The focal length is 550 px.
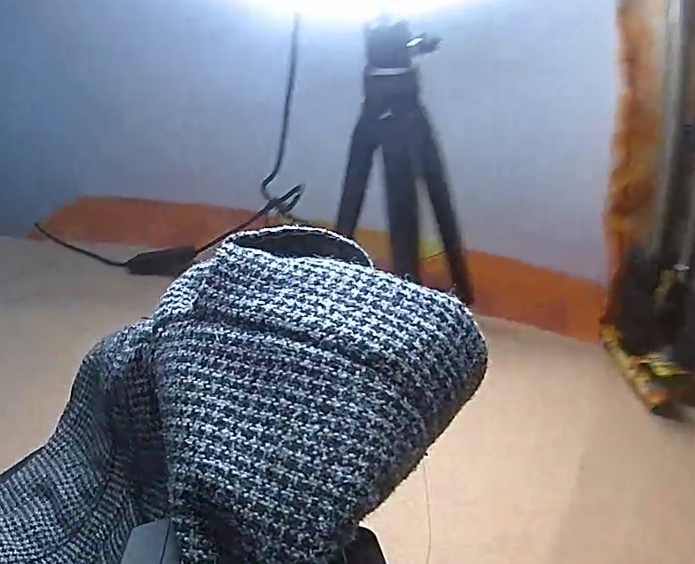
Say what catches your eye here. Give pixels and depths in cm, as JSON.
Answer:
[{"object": "grey checked pants", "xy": [308, 394], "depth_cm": 9.3}, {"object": "tripod", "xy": [402, 181], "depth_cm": 29.6}]

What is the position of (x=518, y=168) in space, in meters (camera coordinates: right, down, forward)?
(0.125, -0.082, 0.377)

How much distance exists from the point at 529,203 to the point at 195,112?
304mm

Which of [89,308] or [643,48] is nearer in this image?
[643,48]

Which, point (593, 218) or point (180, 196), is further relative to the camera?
point (180, 196)

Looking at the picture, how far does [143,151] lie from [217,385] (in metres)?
0.505

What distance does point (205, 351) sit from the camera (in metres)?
0.103

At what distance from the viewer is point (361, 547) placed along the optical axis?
9.5 centimetres

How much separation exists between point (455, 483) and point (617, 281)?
17.5 centimetres

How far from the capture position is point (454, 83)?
0.364 meters

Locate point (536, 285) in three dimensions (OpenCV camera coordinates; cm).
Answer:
(14.4, 0.0, 39.9)

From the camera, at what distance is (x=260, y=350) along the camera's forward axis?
0.099 meters

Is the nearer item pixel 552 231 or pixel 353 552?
pixel 353 552

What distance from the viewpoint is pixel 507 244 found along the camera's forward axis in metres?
0.417

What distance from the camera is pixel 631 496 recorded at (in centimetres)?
25.7

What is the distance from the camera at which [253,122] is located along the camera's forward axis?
0.461 meters

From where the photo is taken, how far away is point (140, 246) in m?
0.496

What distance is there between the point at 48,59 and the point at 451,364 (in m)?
0.605
